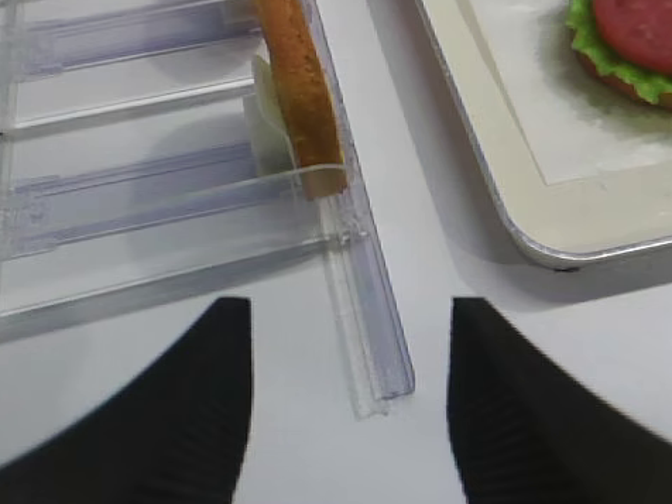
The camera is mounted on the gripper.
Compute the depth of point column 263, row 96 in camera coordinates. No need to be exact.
around 31 cm
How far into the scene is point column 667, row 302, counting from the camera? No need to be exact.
around 33 cm
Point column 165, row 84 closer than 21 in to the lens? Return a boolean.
true
